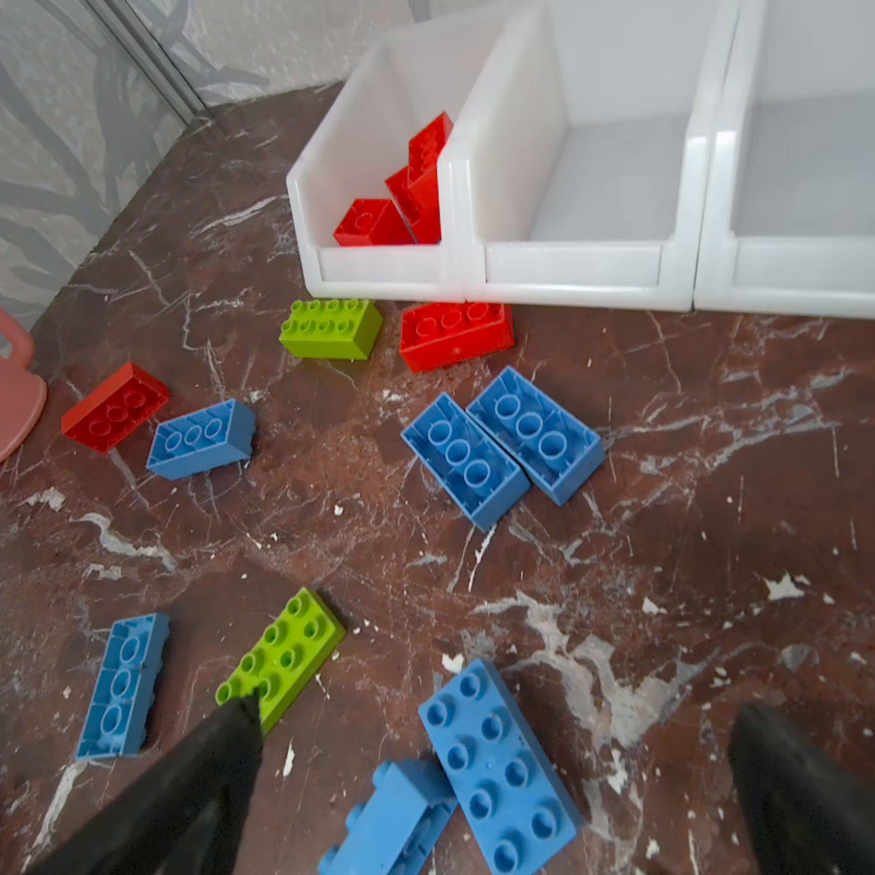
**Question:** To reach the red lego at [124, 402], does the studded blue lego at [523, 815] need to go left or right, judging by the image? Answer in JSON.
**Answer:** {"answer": "left"}

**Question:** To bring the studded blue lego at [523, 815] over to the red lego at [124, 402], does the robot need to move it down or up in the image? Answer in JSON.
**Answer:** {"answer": "up"}

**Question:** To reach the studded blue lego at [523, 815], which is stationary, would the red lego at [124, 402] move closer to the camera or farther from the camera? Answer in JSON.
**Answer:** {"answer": "closer"}

